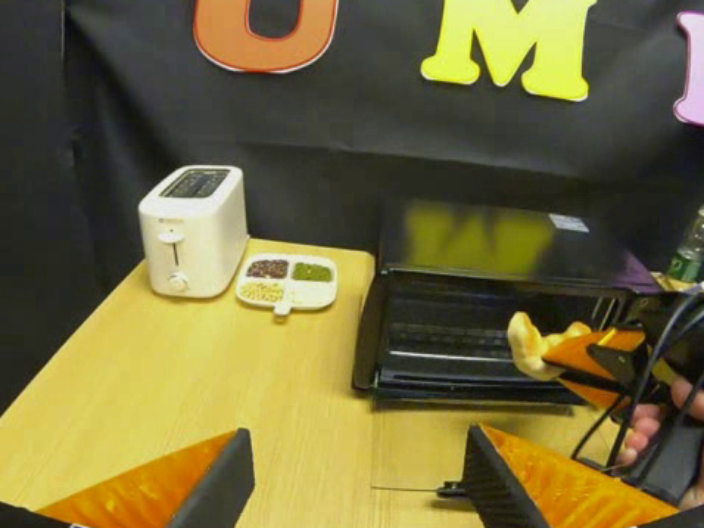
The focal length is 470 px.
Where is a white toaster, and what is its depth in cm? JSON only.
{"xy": [196, 201], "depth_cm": 56.2}
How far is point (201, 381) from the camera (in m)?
0.46
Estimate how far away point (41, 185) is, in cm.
65.3
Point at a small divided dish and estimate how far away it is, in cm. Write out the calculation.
Location: (289, 282)
Endpoints: (236, 285), (336, 285)
Span in the image = 336 - 236 = 100 px
True span ≈ 14.0 cm
Depth = focal length · true span / span in the image = 470 · 14.0 / 100 = 65.8 cm
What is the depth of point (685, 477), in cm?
20.9
